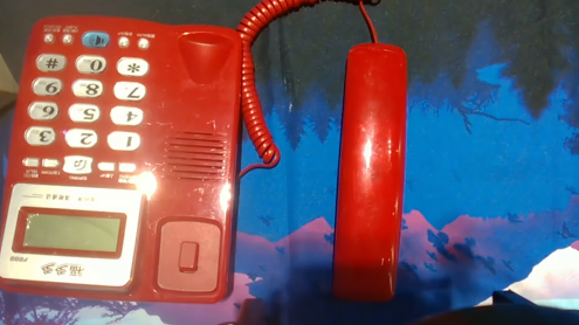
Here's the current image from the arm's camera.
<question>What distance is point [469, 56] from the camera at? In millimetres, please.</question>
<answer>Approx. 429 mm</answer>
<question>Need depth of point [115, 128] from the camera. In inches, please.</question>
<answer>Approx. 15.1 in</answer>
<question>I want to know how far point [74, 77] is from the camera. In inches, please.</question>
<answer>Approx. 15.4 in</answer>
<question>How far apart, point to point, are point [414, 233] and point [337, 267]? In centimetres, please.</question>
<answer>Approx. 7.3 cm</answer>
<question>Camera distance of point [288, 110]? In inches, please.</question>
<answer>Approx. 16.8 in</answer>
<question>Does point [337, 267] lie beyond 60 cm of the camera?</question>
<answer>No</answer>
